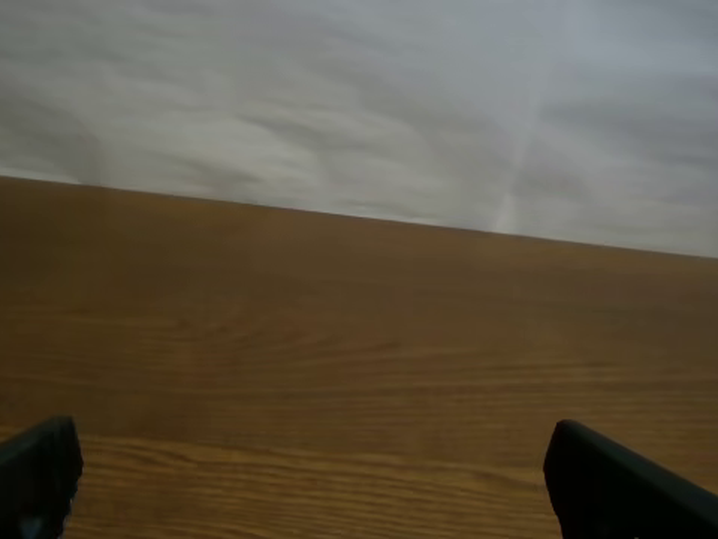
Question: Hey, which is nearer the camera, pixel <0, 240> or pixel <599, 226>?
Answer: Pixel <0, 240>

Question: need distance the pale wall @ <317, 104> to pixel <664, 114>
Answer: 42 centimeters

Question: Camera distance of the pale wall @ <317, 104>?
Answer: 58 centimeters

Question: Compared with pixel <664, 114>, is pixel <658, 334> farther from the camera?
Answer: No

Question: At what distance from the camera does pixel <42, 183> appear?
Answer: 59 centimeters

